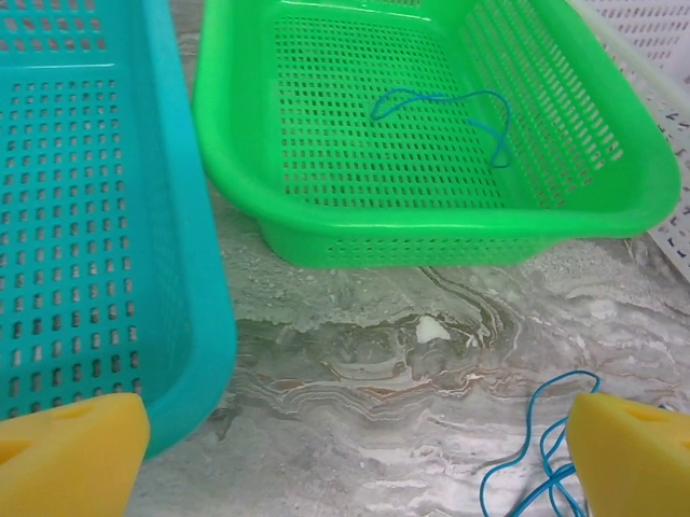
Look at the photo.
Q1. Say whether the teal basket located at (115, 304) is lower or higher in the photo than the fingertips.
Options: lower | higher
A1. higher

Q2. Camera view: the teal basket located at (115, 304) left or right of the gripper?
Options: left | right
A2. left

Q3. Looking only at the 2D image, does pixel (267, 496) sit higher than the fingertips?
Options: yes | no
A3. no

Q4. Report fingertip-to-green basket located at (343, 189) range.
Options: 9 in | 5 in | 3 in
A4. 9 in

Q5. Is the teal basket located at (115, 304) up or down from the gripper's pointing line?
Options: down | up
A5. down

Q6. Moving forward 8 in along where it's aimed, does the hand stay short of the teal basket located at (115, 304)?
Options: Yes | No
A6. No

